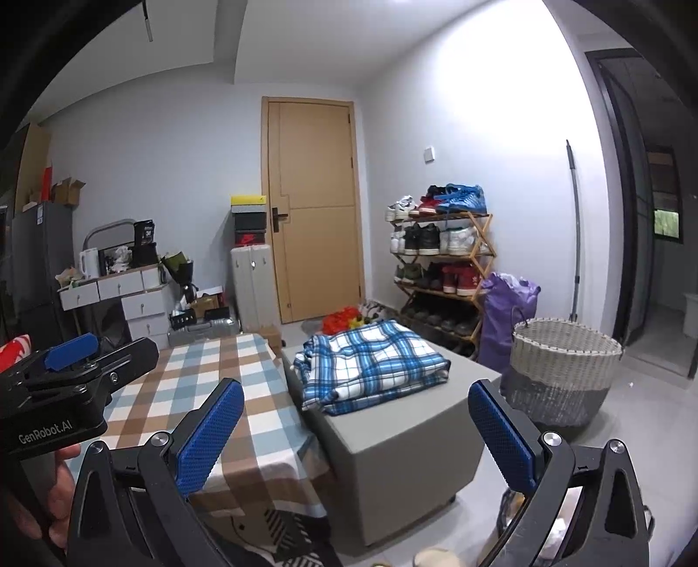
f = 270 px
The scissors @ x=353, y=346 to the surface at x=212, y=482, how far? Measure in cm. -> not in frame
